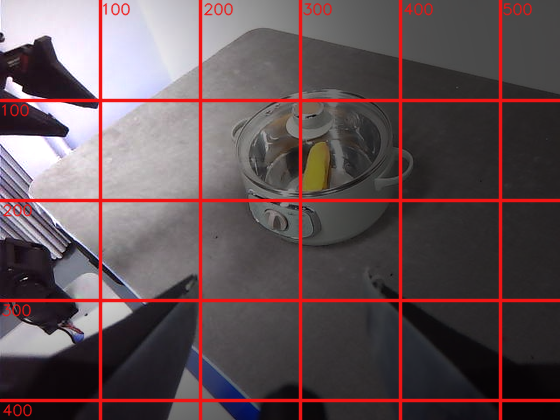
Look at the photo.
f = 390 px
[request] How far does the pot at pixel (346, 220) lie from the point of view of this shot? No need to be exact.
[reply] 22 in
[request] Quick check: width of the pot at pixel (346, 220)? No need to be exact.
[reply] 10 in
